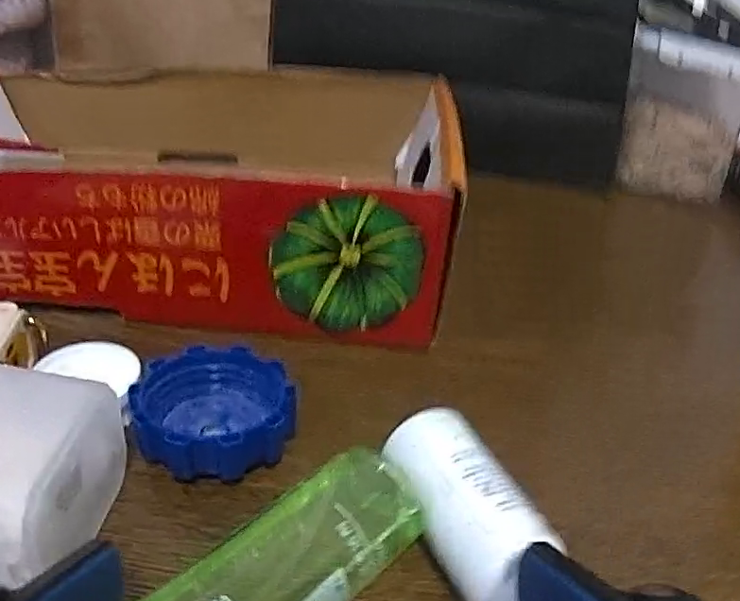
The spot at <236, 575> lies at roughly 15 centimeters from the camera.
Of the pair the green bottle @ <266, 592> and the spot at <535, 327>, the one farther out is the spot at <535, 327>.
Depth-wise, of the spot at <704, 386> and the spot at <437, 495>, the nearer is the spot at <437, 495>.
